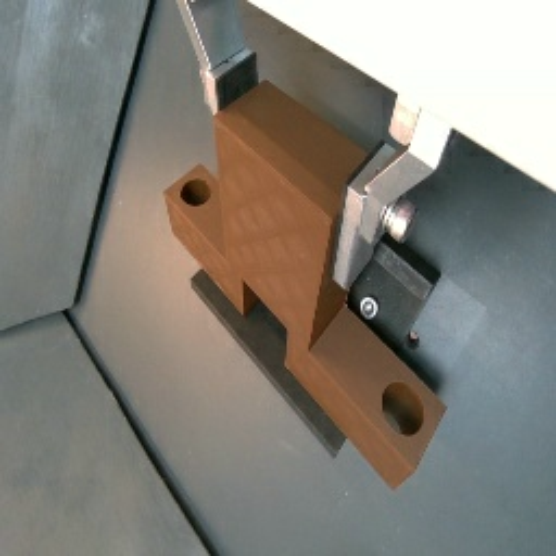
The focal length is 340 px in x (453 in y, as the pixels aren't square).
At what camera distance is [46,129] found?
28.7cm

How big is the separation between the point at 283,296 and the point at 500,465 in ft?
0.429

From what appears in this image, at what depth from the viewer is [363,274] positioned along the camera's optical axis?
0.638 feet

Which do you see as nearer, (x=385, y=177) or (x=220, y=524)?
(x=385, y=177)

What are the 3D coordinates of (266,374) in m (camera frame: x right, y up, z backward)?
(-0.003, -0.042, -0.197)

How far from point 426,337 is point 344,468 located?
82 mm

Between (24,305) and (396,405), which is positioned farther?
(24,305)

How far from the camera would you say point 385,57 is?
7.4cm

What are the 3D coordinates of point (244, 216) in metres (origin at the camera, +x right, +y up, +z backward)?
(-0.012, 0.020, -0.148)

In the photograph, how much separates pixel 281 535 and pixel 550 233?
0.216m

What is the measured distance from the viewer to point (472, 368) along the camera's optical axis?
0.576ft

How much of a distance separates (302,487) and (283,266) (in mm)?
143

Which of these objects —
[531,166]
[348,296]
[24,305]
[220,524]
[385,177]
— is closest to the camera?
[531,166]

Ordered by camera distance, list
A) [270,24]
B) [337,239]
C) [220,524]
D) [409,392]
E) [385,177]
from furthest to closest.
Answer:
[220,524] > [270,24] > [409,392] > [337,239] > [385,177]

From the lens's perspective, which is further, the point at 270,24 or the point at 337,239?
the point at 270,24

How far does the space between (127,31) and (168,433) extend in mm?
255

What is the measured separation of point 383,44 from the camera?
0.073 meters

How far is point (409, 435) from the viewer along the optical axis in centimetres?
16.0

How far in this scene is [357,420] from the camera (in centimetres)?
15.8

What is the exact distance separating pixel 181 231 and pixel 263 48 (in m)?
0.107

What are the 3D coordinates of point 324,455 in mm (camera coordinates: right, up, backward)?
(35, -87, -221)

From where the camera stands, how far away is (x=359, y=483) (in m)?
0.210

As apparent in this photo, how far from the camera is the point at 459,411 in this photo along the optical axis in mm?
180
